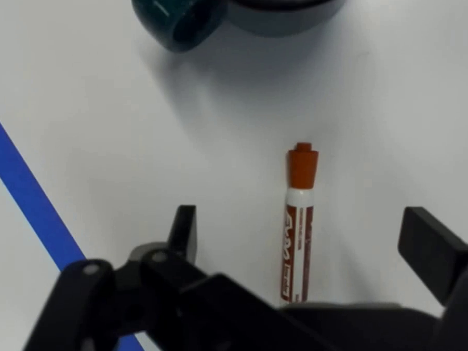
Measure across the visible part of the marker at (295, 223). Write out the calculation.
True size ≈ 1.7 cm
Edge pixels: (284, 223), (311, 225)
Size in pixels = sqrt((311 - 284)^2 + (225 - 223)^2) = 27 px
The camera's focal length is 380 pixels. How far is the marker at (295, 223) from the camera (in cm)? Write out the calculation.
Distance from the camera = focal length * true size / size in pixels = 380 * 1.7 / 27 = 23.9 cm
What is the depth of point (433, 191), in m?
0.242
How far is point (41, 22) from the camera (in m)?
0.253
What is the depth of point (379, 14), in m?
0.227
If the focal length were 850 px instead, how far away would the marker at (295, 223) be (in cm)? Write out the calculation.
Distance from the camera = focal length * true size / size in pixels = 850 * 1.7 / 27 = 53.5 cm
